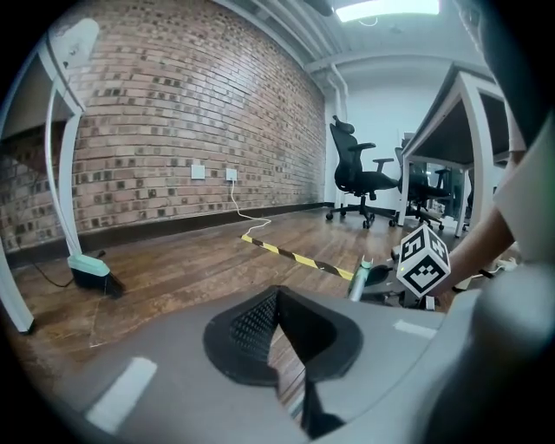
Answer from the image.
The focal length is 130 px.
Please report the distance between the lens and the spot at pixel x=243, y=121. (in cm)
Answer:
91.8 centimeters.
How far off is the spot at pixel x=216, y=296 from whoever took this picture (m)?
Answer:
The spot at pixel x=216, y=296 sits about 0.278 meters away.
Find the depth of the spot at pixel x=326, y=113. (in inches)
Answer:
I'd say 83.6 inches.
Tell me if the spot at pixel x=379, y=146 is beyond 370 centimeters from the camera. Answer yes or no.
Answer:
no
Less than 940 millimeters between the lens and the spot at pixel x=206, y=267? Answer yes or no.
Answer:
yes
